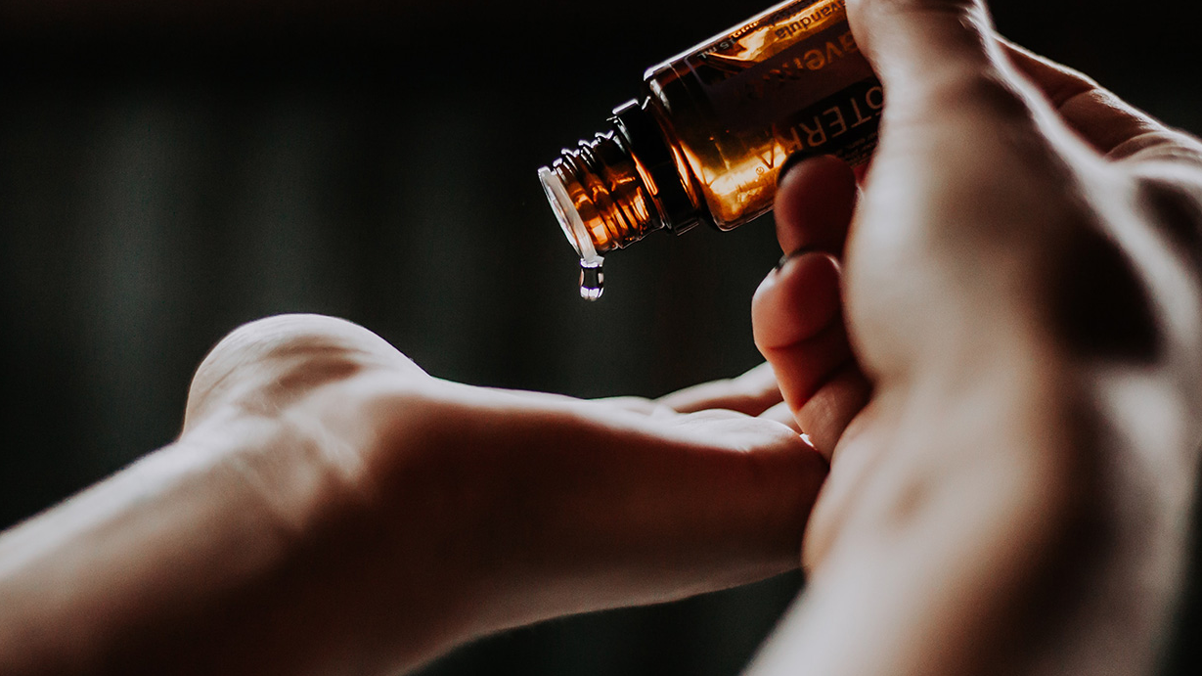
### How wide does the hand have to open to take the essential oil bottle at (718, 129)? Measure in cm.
Around 2.9 cm, I'd say.

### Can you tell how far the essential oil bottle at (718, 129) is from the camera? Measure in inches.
I'd say 7.6 in.

